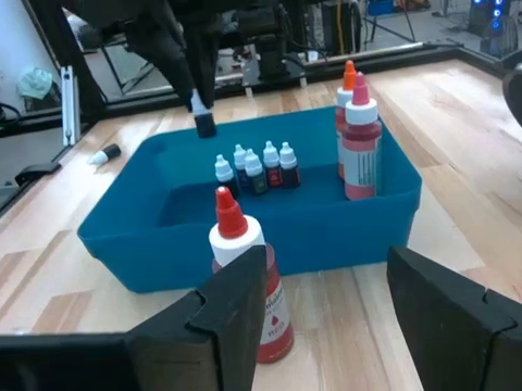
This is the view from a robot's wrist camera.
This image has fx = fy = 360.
Using the red bottle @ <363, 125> as the anchor, say whether the blue bin @ <156, 218> is right or left of it in the image.
Left.
The blue bin @ <156, 218> is the goal: which vertical direction on screen gets the red bottle there?
Down.
